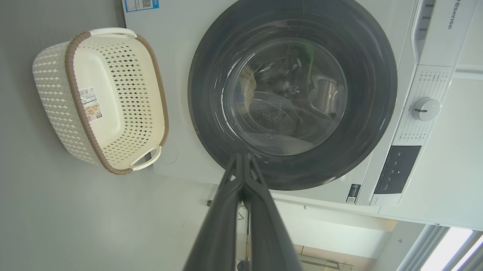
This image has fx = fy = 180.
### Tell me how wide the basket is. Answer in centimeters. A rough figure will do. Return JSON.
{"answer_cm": 23}

